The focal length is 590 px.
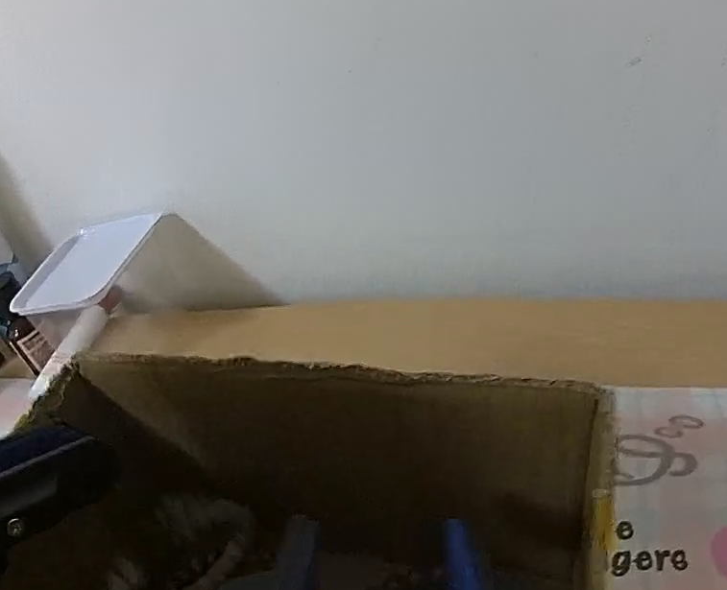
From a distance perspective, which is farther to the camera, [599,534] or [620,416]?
[620,416]

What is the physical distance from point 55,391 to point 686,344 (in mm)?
295

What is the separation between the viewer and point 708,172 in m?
0.272

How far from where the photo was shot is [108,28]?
12.19 inches

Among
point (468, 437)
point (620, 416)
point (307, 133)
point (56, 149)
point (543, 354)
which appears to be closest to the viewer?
point (468, 437)

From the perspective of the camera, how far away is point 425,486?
0.570 ft

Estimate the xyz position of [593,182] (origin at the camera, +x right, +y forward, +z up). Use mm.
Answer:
(122, 299, 64)

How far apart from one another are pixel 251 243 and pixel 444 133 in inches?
5.92

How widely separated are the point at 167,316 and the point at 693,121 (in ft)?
1.209

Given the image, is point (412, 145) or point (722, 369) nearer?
point (722, 369)

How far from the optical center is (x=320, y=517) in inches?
8.11

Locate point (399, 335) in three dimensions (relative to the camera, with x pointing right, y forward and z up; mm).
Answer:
(21, 344, -23)

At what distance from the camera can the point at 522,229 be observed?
1.079 feet

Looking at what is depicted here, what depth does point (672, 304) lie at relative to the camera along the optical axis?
0.308m

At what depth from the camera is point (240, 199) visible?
36.9 centimetres

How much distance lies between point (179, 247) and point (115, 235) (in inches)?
1.84

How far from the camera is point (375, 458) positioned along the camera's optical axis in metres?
0.171
